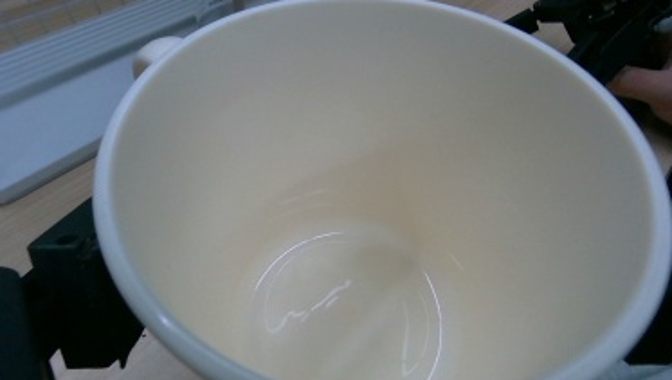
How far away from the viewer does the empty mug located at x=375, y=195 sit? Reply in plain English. I'd estimate 14.8 centimeters.
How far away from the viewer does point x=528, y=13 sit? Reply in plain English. I'd estimate 37.6 centimeters.
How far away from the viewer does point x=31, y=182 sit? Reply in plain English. I'd estimate 25.6 centimeters.
